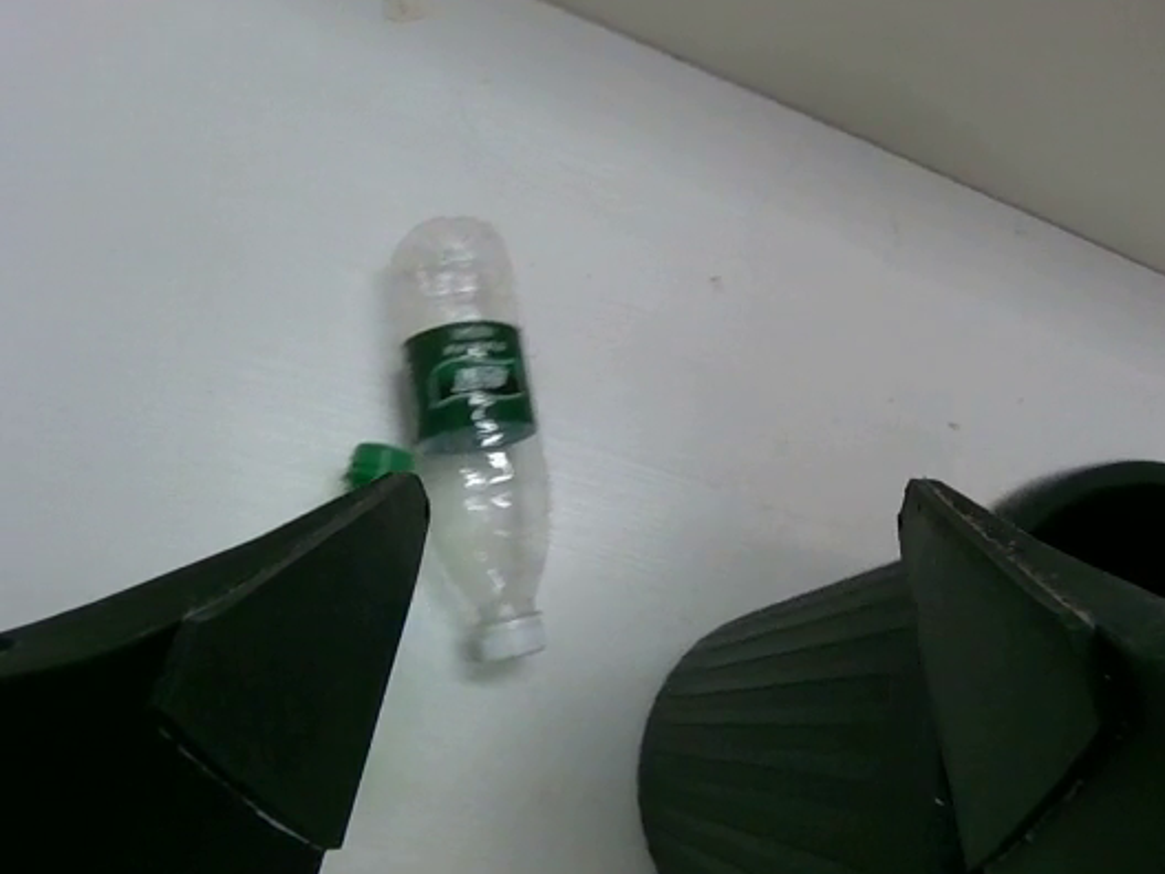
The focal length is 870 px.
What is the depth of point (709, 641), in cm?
47.5
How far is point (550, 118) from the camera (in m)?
0.566
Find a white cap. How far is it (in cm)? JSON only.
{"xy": [512, 638], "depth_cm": 41.7}
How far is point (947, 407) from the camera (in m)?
0.632
